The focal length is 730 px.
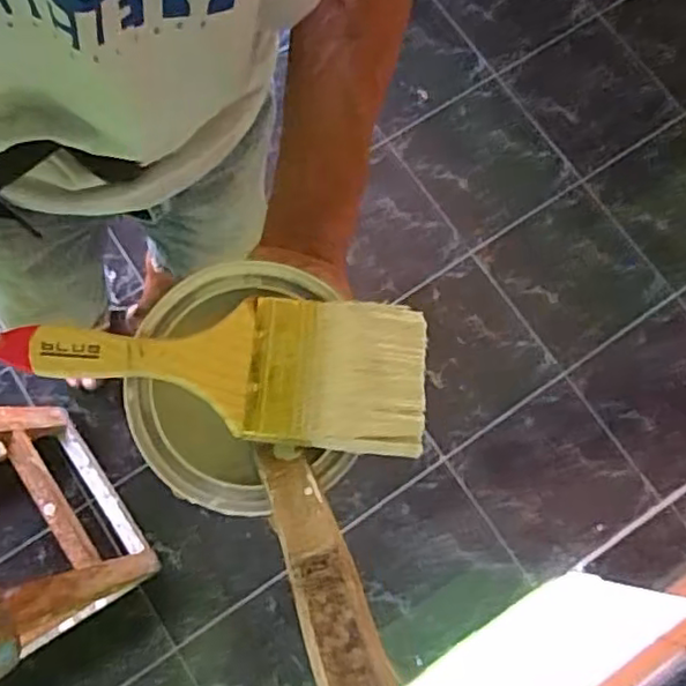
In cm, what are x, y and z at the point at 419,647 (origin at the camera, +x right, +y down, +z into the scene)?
(12.8, 53.7, 134.9)

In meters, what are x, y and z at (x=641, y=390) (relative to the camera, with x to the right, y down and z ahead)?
(0.586, 0.091, 1.555)

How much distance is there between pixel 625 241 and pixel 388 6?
51.64 inches

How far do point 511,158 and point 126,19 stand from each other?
1.433 m

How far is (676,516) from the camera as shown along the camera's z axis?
1466 mm

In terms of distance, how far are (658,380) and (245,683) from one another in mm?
999

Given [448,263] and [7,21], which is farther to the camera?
[448,263]

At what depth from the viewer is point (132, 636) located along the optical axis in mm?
1263

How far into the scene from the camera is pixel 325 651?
225 millimetres

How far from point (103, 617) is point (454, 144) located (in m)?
1.192

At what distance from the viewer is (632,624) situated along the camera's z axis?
4.249 feet

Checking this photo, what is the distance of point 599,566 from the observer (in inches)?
55.37

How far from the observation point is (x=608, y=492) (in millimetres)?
1501

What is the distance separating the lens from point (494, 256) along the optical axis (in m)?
1.578

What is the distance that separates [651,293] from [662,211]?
190 mm

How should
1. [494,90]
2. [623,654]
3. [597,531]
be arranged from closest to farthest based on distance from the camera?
[623,654] → [597,531] → [494,90]

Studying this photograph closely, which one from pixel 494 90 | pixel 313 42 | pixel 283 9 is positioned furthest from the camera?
pixel 494 90

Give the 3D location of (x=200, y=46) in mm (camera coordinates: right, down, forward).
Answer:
(-71, -147, 345)

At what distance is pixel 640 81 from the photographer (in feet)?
5.790

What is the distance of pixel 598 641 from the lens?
1312 millimetres

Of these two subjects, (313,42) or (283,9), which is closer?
(283,9)

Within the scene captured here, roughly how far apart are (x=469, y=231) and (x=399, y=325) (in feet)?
4.251

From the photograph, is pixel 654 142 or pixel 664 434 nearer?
pixel 664 434
